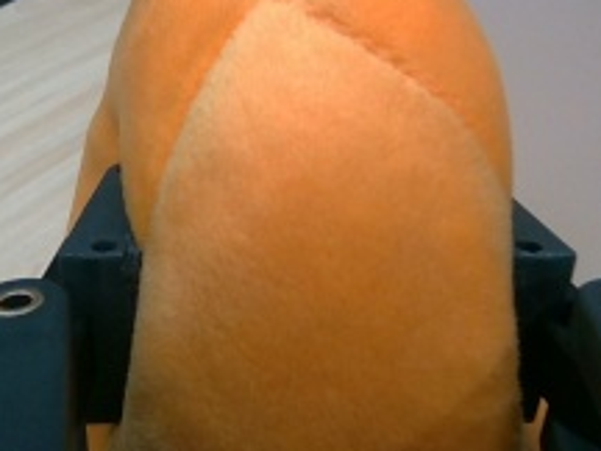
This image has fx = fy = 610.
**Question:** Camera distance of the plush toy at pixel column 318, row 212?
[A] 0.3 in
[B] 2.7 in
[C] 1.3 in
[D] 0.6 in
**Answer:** [B] 2.7 in

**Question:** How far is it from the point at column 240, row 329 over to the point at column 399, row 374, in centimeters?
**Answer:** 1.9 cm

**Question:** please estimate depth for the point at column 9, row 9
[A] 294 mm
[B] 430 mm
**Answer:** [B] 430 mm

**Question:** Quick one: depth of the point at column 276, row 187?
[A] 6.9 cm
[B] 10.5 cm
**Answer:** [A] 6.9 cm

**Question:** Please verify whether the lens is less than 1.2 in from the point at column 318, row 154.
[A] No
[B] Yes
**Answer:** [A] No

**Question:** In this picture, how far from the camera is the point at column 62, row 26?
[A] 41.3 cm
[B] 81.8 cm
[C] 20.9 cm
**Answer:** [A] 41.3 cm

